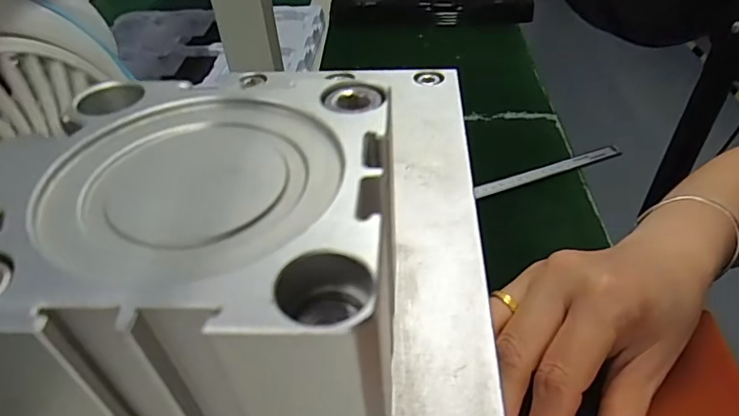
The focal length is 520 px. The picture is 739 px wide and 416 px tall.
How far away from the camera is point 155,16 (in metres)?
0.826

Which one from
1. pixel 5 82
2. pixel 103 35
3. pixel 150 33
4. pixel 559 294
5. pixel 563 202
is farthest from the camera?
pixel 150 33

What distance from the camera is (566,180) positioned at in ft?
1.705

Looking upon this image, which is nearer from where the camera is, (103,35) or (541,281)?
(541,281)

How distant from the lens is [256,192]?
0.232 ft

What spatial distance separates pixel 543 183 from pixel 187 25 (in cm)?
57.5

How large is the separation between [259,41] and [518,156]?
42.0 centimetres

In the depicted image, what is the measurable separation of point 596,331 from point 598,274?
0.078 feet

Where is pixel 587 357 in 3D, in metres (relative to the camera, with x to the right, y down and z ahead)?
(0.083, 0.057, 0.186)

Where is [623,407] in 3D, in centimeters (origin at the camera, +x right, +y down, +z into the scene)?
(10.4, 8.1, 19.8)

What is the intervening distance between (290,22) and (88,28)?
18.95 inches

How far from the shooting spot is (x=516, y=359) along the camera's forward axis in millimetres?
197

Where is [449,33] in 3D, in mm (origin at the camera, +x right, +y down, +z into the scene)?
(125, -261, 800)

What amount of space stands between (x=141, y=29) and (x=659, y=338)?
0.832 meters

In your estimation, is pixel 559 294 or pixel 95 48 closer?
pixel 559 294

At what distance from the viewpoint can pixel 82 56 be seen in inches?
12.56

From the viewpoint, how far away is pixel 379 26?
0.839 meters

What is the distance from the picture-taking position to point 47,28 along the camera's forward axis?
30.3 centimetres

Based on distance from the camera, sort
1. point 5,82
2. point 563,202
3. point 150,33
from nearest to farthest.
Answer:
point 5,82 < point 563,202 < point 150,33

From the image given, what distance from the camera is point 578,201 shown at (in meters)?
0.496

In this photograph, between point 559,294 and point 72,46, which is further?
point 72,46

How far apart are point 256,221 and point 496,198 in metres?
0.459

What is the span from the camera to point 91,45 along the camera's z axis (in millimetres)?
332
